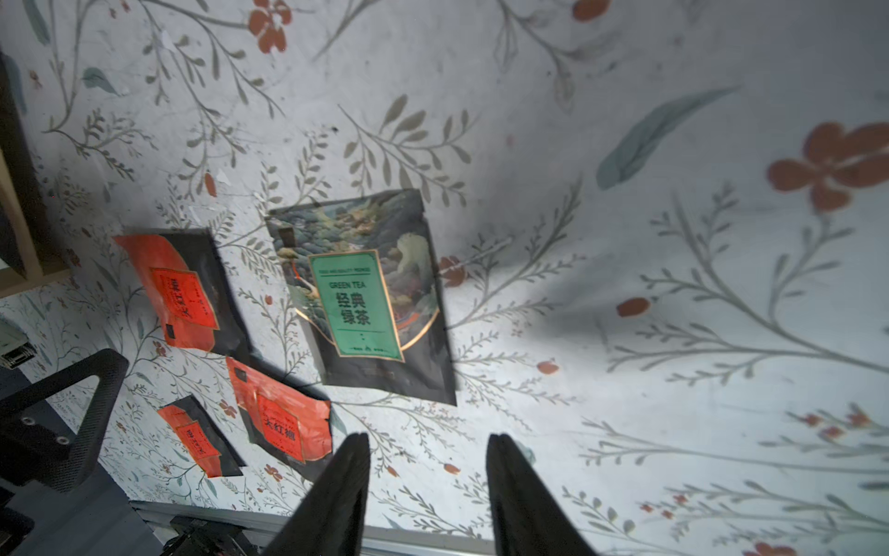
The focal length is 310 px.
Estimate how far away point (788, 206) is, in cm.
7.9
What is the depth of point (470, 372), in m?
0.140
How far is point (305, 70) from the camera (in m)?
0.116
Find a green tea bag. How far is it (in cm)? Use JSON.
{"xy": [365, 298], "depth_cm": 14.4}
